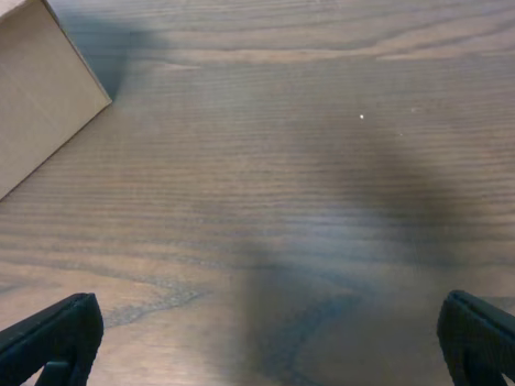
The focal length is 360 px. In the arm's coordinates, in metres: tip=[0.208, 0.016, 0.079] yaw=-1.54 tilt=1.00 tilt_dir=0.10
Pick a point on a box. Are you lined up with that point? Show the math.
Box: at (12, 92)
Spot straight below the gripper: (288, 364)
Offset right in the image ≈ -0.161 m
Offset up in the image ≈ 0.142 m
Image right, in the arm's axes = (cos(yaw), sin(yaw)) = (cos(-1.54), sin(-1.54)) = (0.031, -1.000)
Image up, in the arm's axes = (-sin(yaw), cos(yaw)) = (1.000, 0.031)
Move = offset right * image right + offset up * image up = -0.161 * (0.031, -1.000) + 0.142 * (1.000, 0.031) = (0.137, 0.165) m
Goal = tip + move = (0.208, 0.016) + (0.137, 0.165) = (0.345, 0.181) m
Distance to move = sqrt(0.137^2 + 0.165^2) = 0.214 m
Lined up (within 0.02 m)? 0.214 >= 0.02, so no
